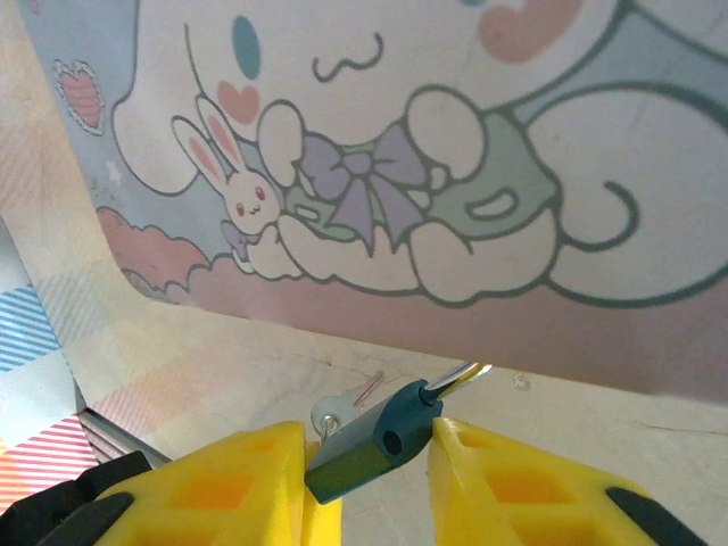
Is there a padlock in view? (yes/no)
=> Yes
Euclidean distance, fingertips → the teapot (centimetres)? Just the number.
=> Not in frame
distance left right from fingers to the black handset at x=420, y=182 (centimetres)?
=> Not in this picture
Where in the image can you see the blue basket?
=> Blue basket not visible
